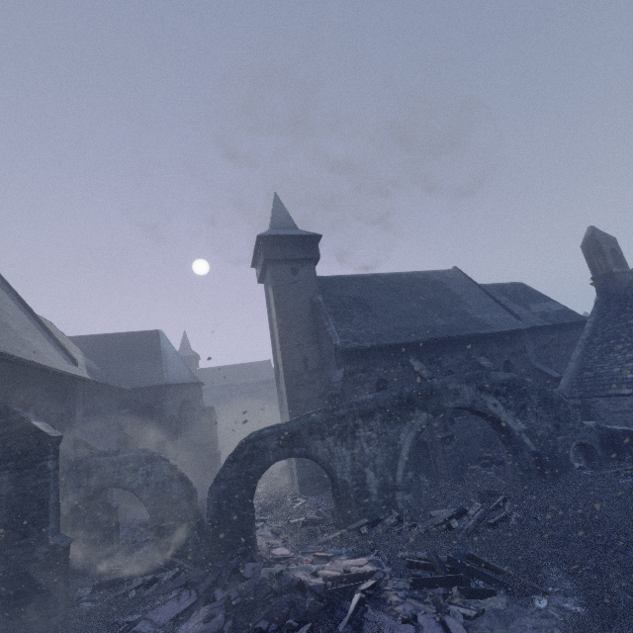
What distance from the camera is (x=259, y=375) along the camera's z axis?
54.5 m

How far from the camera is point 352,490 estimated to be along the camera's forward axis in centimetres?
1130

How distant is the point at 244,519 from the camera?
10516mm

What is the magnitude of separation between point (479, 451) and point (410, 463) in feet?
25.2

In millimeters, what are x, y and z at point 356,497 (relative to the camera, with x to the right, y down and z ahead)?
(1427, 6429, 11273)

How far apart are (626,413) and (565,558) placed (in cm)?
1173

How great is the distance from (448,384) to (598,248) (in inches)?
653

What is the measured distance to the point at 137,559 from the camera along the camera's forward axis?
10516 millimetres

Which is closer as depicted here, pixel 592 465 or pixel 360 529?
pixel 360 529

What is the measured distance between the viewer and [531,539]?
8.57m

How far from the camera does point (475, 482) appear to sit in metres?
14.0

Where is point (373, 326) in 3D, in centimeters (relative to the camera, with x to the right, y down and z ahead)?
(335, 61, 1866)

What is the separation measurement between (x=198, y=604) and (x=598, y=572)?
9.53 metres

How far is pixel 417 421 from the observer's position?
1248 centimetres

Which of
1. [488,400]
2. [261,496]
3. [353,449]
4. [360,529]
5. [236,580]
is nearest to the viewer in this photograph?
[236,580]

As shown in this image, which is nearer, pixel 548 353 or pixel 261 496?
pixel 261 496

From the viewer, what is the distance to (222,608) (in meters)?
7.40

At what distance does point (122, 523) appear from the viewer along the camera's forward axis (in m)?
16.2

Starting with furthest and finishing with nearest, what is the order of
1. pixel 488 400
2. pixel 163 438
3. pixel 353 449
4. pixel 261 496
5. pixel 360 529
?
pixel 163 438
pixel 261 496
pixel 488 400
pixel 353 449
pixel 360 529

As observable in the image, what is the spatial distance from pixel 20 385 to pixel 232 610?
8650mm

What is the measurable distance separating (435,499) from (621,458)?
833 centimetres

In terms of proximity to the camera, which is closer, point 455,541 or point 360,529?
point 455,541

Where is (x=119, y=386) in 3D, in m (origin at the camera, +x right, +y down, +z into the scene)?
(-10.88, 3.85, 17.45)
